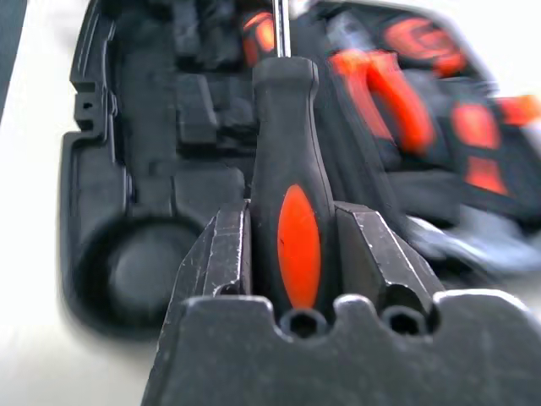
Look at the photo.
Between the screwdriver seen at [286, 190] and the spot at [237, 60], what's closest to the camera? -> The screwdriver seen at [286, 190]
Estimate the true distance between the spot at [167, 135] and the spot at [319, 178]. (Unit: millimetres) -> About 127 mm
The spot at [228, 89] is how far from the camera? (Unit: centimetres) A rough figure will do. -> About 20 cm
